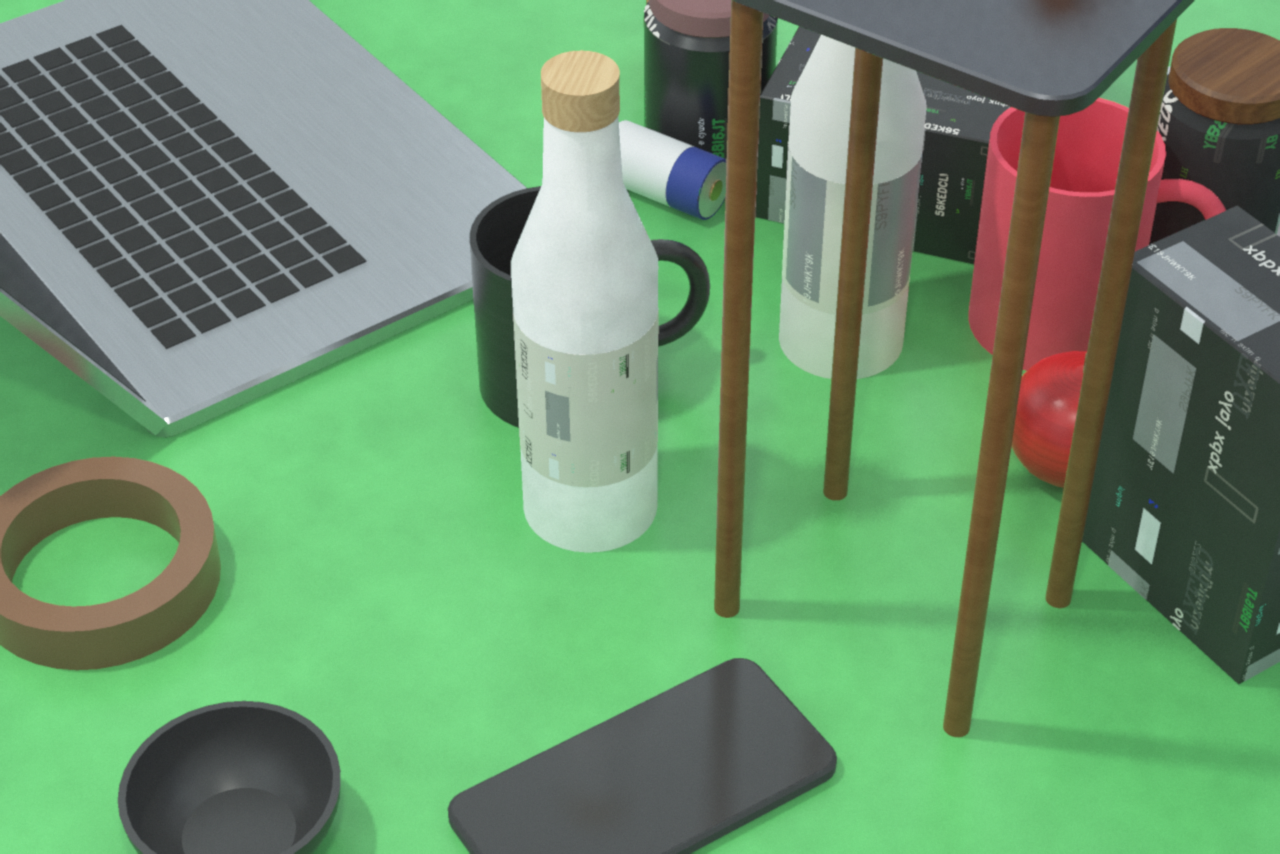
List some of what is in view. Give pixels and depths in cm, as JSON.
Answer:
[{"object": "battery", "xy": [672, 171], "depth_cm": 117.2}, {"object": "laptop", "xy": [221, 199], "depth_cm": 118.0}]

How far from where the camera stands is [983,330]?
1.11 m

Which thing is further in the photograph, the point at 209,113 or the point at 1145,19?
the point at 209,113

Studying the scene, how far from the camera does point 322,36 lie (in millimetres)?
1291

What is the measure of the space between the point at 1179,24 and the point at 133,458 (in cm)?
65.6

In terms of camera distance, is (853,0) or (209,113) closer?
(853,0)

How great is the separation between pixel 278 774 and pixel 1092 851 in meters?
0.32

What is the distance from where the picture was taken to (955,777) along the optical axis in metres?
0.92

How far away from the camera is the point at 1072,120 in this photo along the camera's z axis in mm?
1091

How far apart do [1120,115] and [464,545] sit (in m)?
0.36

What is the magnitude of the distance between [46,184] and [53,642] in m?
0.33

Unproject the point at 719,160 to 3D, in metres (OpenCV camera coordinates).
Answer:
(0.040, -0.135, 1.171)

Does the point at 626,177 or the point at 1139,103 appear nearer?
the point at 1139,103

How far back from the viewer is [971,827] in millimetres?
904

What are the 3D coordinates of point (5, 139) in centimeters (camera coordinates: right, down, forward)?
(-33.5, -15.2, 121.9)

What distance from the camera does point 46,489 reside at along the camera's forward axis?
1.01 meters

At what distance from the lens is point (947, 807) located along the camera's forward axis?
911mm

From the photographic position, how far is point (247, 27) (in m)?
1.30
